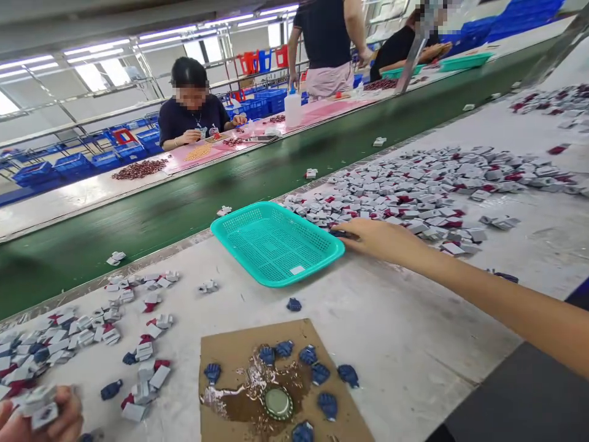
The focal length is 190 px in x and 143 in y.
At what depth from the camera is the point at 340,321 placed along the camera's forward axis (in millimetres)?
289

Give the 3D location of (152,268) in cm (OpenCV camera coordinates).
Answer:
(-27.9, 12.9, 32.5)

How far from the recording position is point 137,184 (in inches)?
24.49

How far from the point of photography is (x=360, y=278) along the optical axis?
0.349 metres

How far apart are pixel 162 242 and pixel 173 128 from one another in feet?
3.382

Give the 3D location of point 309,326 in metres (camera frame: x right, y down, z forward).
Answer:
(0.018, 0.189, 0.278)

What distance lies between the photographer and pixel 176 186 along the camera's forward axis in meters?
0.630

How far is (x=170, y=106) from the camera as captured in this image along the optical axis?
856 millimetres

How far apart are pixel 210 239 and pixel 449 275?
0.366 metres

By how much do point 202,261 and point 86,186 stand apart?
0.916 metres

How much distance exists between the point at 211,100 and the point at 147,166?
0.572 metres

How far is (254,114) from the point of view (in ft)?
11.992

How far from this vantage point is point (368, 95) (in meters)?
1.294

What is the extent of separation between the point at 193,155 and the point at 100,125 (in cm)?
546.4

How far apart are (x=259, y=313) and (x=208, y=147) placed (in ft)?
3.205

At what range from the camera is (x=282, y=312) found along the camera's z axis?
28.8 centimetres

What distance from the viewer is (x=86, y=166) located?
254.7 centimetres

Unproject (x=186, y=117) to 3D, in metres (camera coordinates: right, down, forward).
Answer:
(-0.567, -0.757, 0.945)
